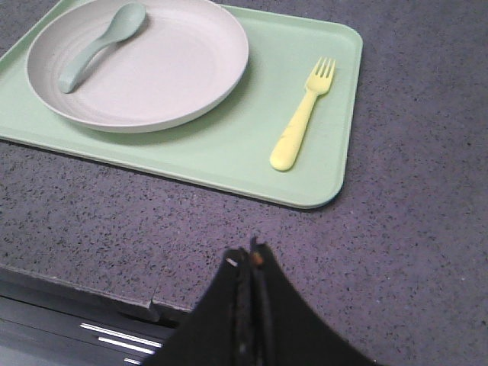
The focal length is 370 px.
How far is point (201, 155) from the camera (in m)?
0.346
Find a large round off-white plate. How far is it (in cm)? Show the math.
Location: (156, 80)
Opposite edges: (27, 66), (245, 66)
Size in pixels = 245 - 27 = 218 px
Physical size ≈ 21.7 cm
Distance = focal length × physical size / size in pixels = 370 × 21.7 / 218 = 36.8 cm
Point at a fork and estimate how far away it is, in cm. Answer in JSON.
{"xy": [317, 85], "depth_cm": 40.1}
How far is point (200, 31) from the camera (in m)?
0.447
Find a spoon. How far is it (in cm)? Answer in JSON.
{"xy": [127, 19], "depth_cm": 44.0}
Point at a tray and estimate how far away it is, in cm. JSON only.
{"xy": [221, 150], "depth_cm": 35.1}
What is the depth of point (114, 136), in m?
0.358
